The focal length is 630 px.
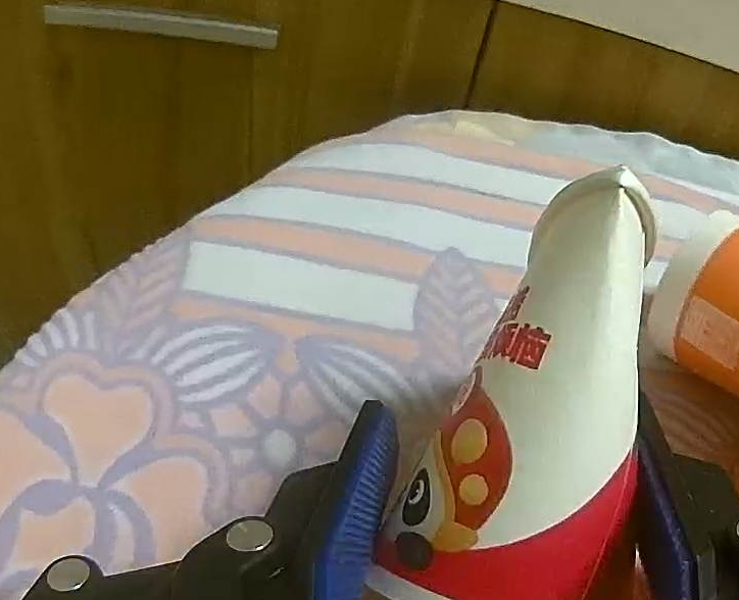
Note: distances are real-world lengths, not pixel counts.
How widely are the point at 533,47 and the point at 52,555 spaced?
0.971ft

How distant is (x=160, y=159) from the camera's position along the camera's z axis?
0.36m

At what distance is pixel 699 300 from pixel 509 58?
0.19 meters

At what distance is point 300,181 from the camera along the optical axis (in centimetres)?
22.6

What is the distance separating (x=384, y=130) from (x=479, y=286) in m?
0.09

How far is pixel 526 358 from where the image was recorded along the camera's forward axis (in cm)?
10.4

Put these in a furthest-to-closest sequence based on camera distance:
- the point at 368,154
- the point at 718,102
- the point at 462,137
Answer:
the point at 718,102, the point at 462,137, the point at 368,154

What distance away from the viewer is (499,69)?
304 millimetres

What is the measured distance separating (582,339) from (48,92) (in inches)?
14.21

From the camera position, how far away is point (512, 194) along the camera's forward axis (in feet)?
0.78

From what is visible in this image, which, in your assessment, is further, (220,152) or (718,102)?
(220,152)

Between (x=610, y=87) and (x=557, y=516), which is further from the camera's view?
(x=610, y=87)

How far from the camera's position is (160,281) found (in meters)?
0.18

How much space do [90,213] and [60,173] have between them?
0.04 m

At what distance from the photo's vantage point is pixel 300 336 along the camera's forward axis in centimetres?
18.0

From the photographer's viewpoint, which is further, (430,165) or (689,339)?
(430,165)

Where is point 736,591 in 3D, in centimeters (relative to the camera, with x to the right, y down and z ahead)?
(4.5, 3.9, 6.5)

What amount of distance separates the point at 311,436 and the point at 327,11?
0.720 ft

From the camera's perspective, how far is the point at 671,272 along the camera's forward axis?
16.7 centimetres

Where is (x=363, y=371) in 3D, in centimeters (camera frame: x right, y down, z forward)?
(-0.2, 2.0, 17.4)

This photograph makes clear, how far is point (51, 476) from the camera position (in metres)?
0.14

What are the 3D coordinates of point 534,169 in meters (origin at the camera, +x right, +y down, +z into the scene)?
(0.068, -0.055, 0.253)

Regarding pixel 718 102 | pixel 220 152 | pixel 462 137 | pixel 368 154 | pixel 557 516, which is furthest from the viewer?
pixel 220 152
